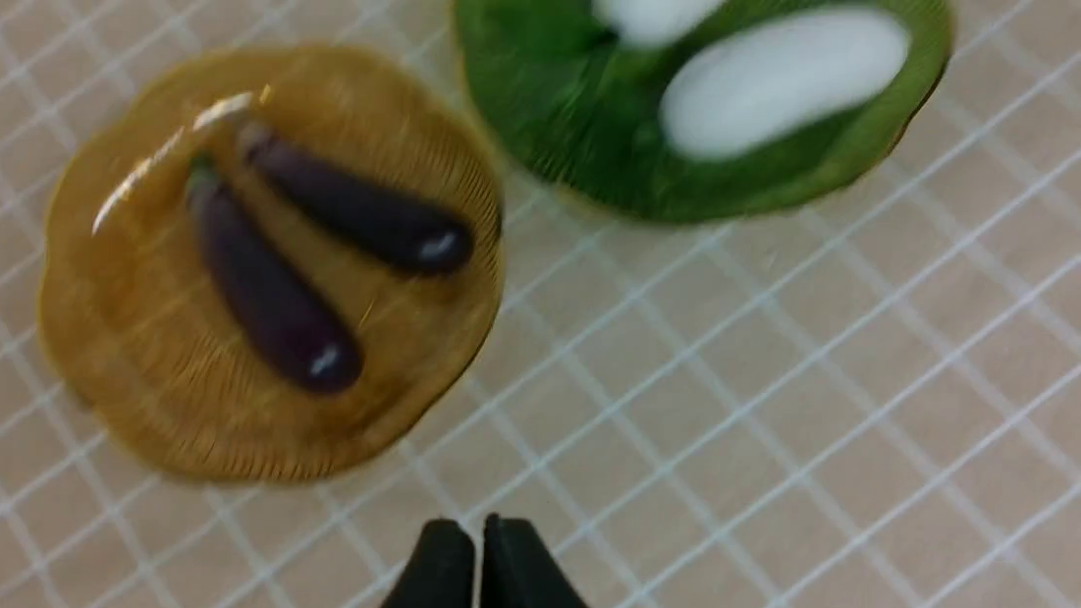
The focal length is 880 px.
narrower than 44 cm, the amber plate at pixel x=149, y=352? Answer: Yes.
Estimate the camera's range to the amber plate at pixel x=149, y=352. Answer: 19.0 in from the camera.
